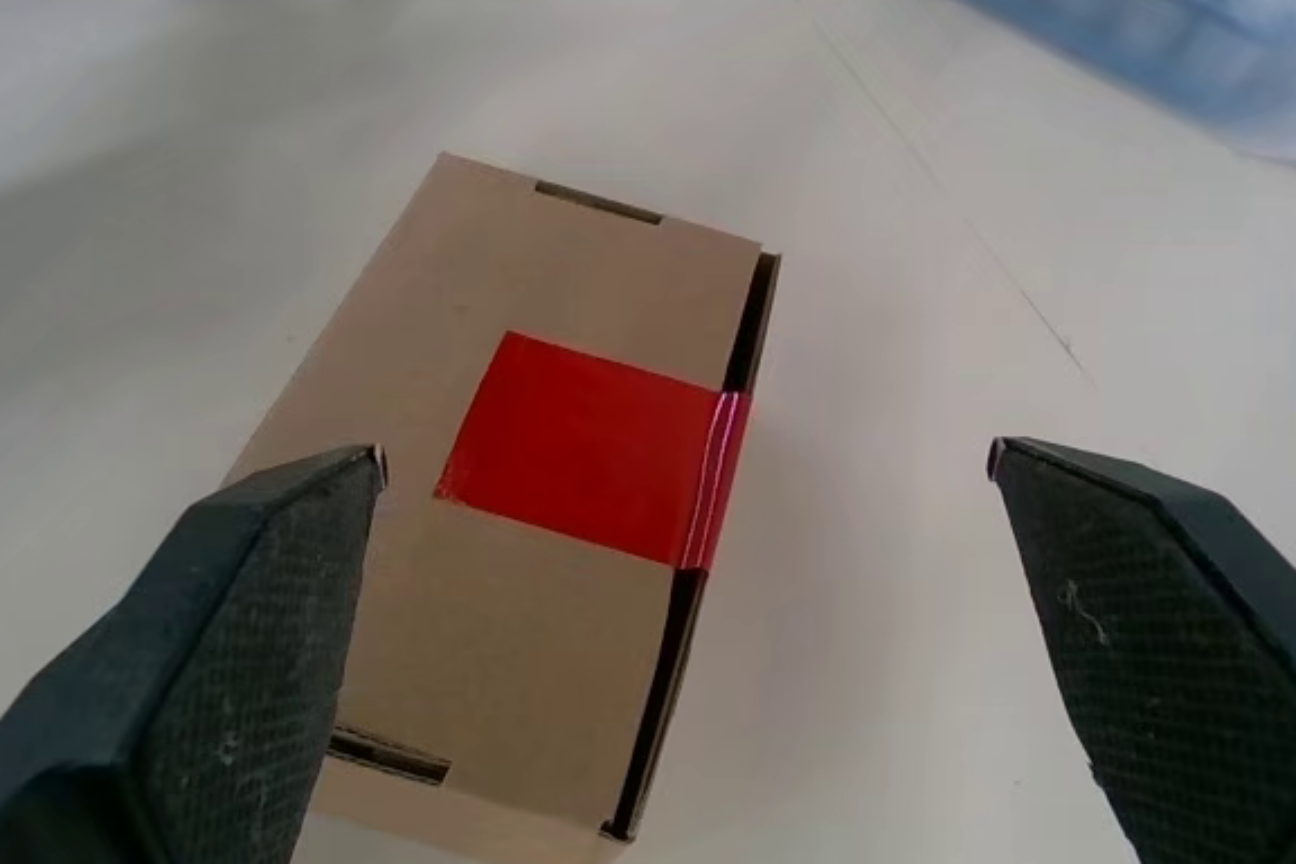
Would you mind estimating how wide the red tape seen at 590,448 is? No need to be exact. Approx. 5 centimeters.
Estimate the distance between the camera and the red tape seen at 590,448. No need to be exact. Approx. 18 centimeters.
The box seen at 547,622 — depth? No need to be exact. Approx. 16 centimeters.
